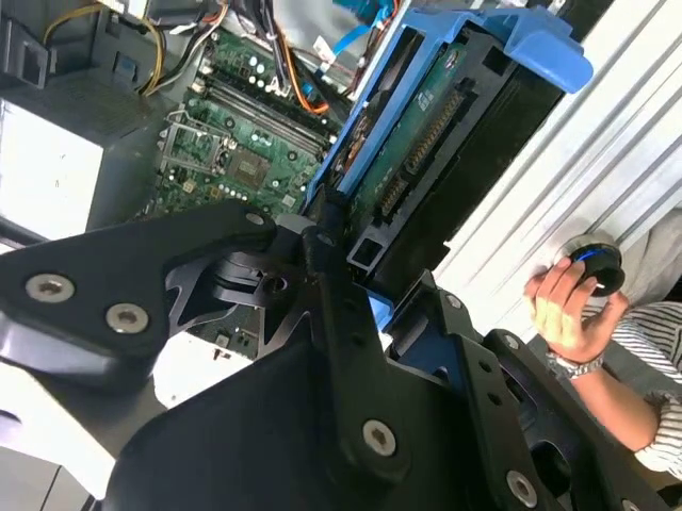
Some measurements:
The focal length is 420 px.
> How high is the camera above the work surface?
46.2 cm.
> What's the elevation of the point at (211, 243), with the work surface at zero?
38.2 cm.
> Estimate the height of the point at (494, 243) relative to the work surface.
0.0 cm.
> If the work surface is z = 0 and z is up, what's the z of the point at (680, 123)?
0.0 cm.
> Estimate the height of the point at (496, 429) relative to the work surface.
41.1 cm.
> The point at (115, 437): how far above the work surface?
42.7 cm.
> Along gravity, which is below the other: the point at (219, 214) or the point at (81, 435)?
The point at (219, 214).
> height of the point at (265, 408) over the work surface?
41.8 cm.
